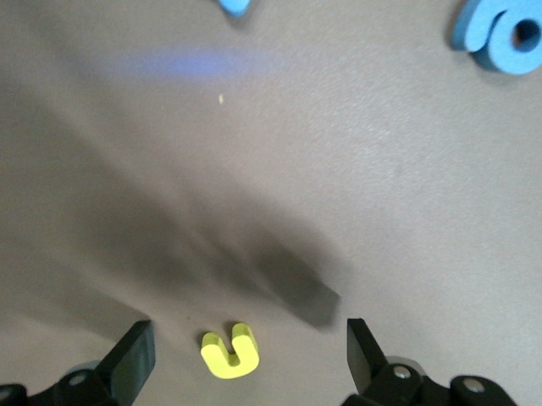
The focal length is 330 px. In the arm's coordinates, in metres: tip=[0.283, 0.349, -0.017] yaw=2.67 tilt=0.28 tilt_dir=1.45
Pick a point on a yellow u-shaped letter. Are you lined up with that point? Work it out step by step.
Yellow u-shaped letter: pixel (232, 370)
Spot straight below the gripper: (251, 323)
Error right in the image: about -0.010 m
Error up in the image: about -0.009 m
Image right, in the arm's axes = (cos(yaw), sin(yaw)) = (cos(2.67), sin(2.67)) = (-0.891, 0.454)
Image up, in the arm's axes = (-sin(yaw), cos(yaw)) = (-0.454, -0.891)
Move = error right * image right + error up * image up = -0.010 * (-0.891, 0.454) + (-0.009) * (-0.454, -0.891) = (0.013, 0.003) m
Target = tip + move = (0.283, 0.349) + (0.013, 0.003) = (0.296, 0.352) m
Length of the move = sqrt(0.013^2 + 0.003^2) = 0.013 m
Lined up (within 0.02 m)? 0.013 < 0.02, so yes
